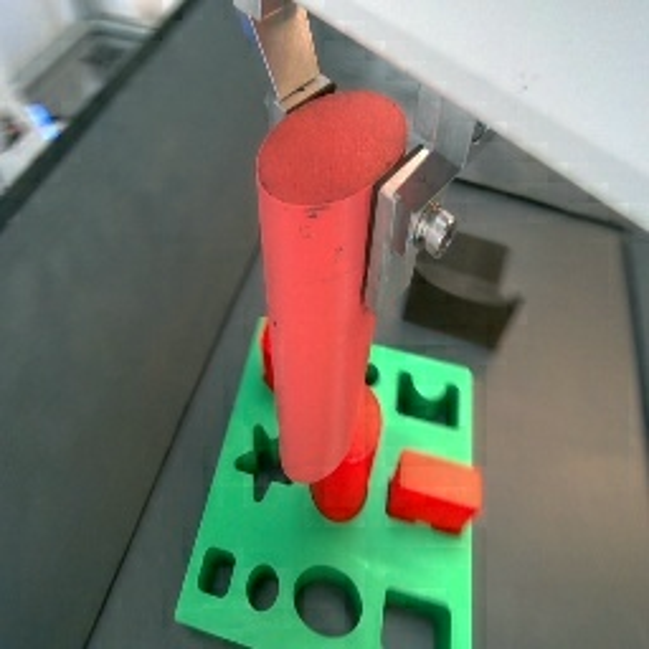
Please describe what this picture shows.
A gripper holds a long red cylinder above a green board with variously shaped holes, some of which contain red pieces, on a dark surface.
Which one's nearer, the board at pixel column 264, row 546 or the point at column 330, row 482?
The point at column 330, row 482
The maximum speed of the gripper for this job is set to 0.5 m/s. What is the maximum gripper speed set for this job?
0.5 m/s.
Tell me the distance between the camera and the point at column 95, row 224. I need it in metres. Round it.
0.39 m
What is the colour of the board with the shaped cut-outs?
Bright green.
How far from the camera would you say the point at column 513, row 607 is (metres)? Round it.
0.36 m
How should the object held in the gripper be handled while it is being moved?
Grip it firmly by its sides.
